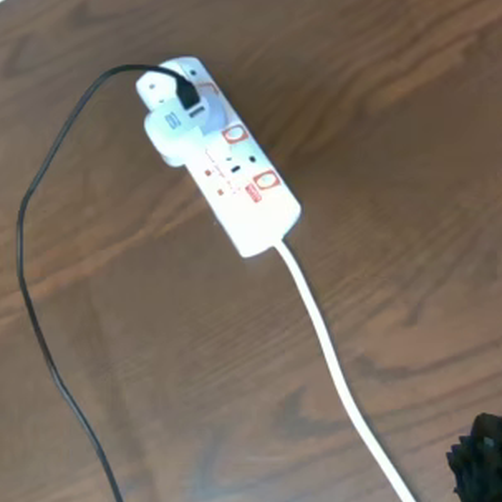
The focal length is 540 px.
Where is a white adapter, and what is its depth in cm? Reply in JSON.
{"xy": [202, 141], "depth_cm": 47.6}
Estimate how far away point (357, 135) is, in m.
0.487
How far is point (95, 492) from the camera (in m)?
0.460
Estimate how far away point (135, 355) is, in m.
0.481
